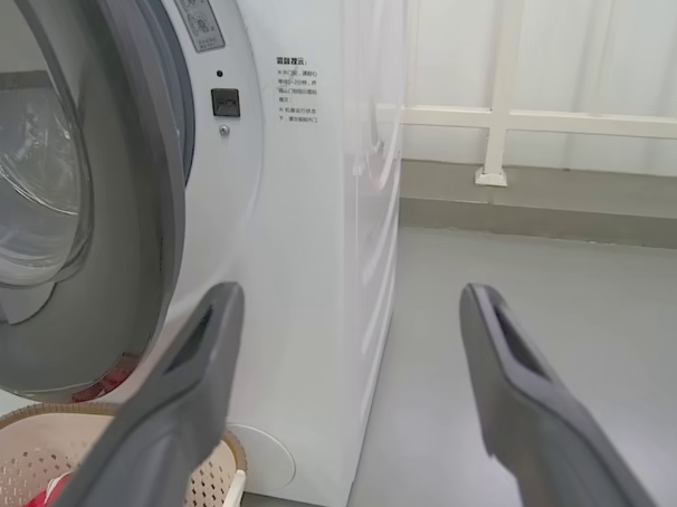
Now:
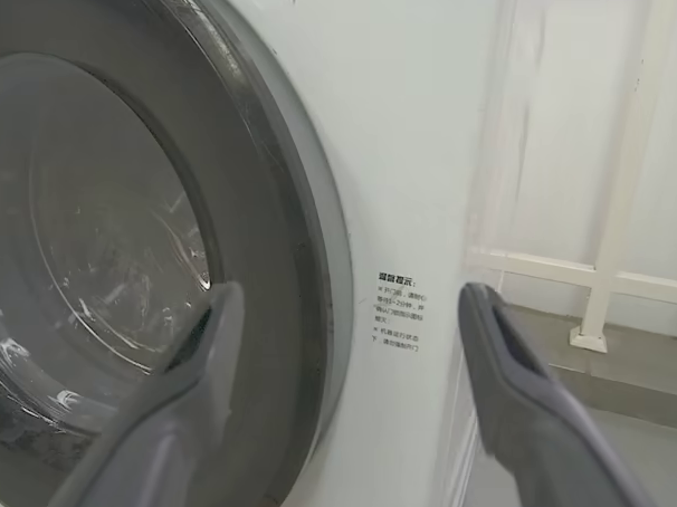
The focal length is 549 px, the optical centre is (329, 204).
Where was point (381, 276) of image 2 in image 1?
[278, 60]
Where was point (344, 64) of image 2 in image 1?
out of view
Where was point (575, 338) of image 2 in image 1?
[479, 177]
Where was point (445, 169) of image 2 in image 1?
out of view
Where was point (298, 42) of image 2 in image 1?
out of view
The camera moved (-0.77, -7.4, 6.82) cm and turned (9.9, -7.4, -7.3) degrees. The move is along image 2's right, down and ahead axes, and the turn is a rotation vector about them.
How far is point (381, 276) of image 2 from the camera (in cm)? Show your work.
Same point in image 1: (278, 60)
Lens distortion: small
Without the rotation = (278, 60) rotated by (-9.9, 7.4, 7.3) degrees = (362, 157)
Shift in y = 157 - 276 = -119 px
Pixels from centre = 157 - 204 = -47 px
Depth = (focal length × move down - pixels from centre × move ahead) / shift = (549 × (-7.4) - (-47) × 6.82) / (-119) = (-4062.6 - (-320.54)) / (-119) = -3742.06 / (-119) = 31.4 cm
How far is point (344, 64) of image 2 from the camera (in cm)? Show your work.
Same point in image 1: out of view, so can't triangulate
Depth by eye ≈ 29.6 cm
